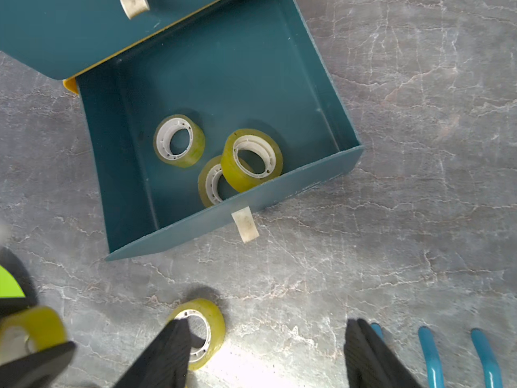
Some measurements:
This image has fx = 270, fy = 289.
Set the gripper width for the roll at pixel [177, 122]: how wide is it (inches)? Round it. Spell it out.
Two inches

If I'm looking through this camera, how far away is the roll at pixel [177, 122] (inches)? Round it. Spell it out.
Ten inches

